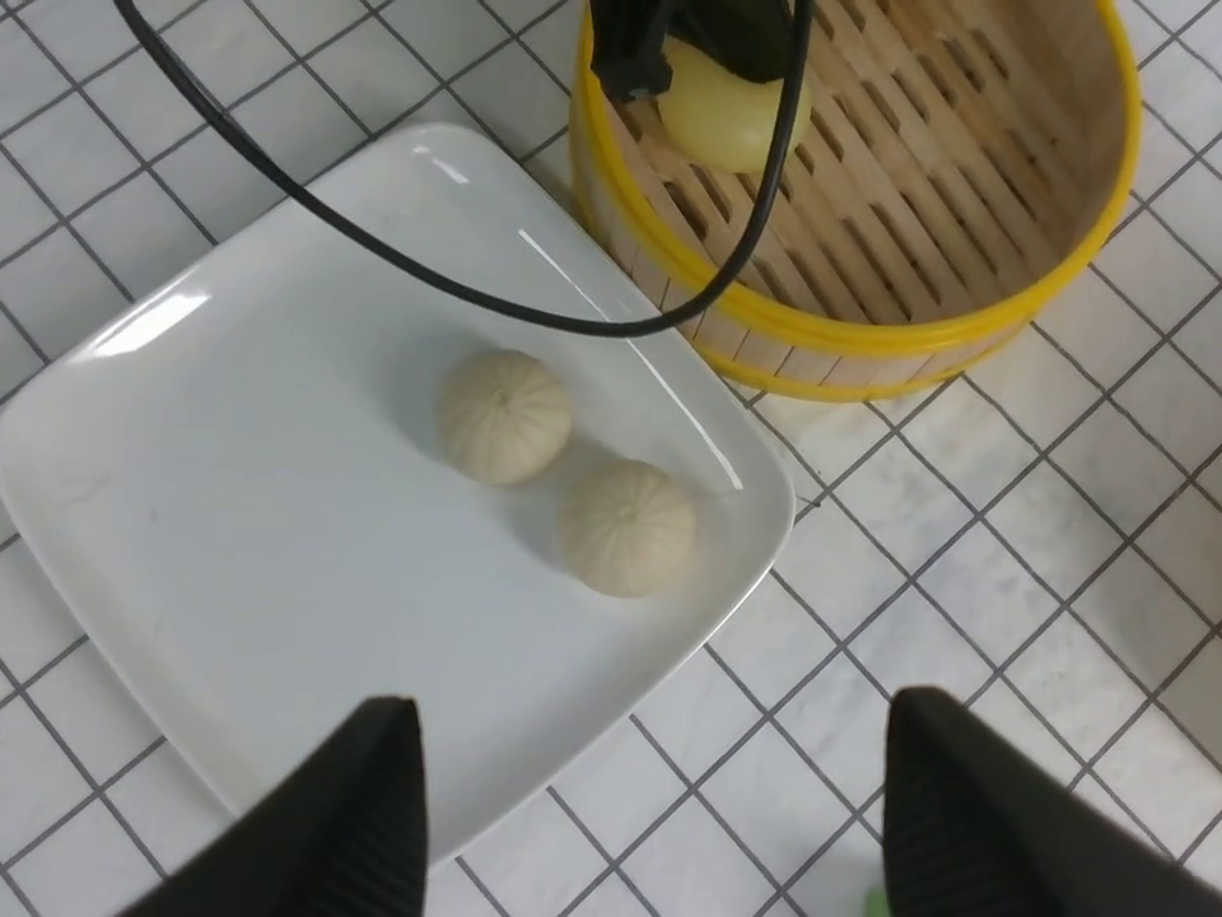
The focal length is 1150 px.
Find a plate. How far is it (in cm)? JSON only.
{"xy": [294, 575], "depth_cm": 44.3}
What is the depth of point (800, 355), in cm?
44.1
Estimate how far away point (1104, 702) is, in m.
0.456
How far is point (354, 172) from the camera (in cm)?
47.0
